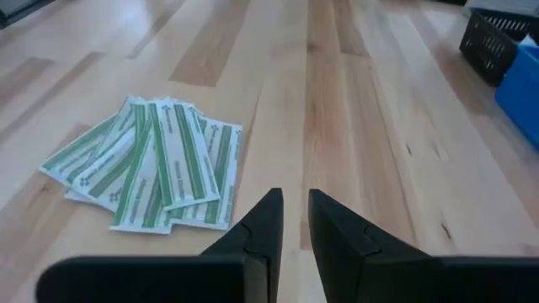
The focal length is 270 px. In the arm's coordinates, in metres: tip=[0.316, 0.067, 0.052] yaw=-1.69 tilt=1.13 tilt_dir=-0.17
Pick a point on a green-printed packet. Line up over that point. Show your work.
Green-printed packet: pixel (188, 183)
Spot straight below the gripper: (274, 265)
Error right in the picture ≈ -0.058 m
Error up in the picture ≈ 0.050 m
Picture right, in the arm's axes = (cos(yaw), sin(yaw)) = (cos(-1.69), sin(-1.69)) = (-0.119, -0.993)
Picture up, in the arm's axes = (-sin(yaw), cos(yaw)) = (0.993, -0.119)
Move = error right · picture right + error up · picture up = -0.058 · (-0.119, -0.993) + 0.050 · (0.993, -0.119) = (0.057, 0.052) m
Target = tip + move = (0.316, 0.067) + (0.057, 0.052) = (0.373, 0.119) m
Distance to move = √(0.057² + 0.052²) = 0.077 m
Lined up to begin with (within 0.02 m)? 0.077 ≥ 0.02, so no
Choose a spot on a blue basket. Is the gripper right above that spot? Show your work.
Blue basket: pixel (517, 93)
Spot straight below the gripper: (274, 265)
Error right in the picture ≈ 0.252 m
Error up in the picture ≈ 0.179 m
Picture right, in the arm's axes = (cos(yaw), sin(yaw)) = (cos(-1.69), sin(-1.69)) = (-0.119, -0.993)
Picture up, in the arm's axes = (-sin(yaw), cos(yaw)) = (0.993, -0.119)
Move = error right · picture right + error up · picture up = 0.252 · (-0.119, -0.993) + 0.179 · (0.993, -0.119) = (0.148, -0.272) m
Target = tip + move = (0.316, 0.067) + (0.148, -0.272) = (0.464, -0.205) m
Distance to move = √(0.148² + (-0.272)²) = 0.310 m
Lined up (within 0.02 m)? 0.310 ≥ 0.02, so no
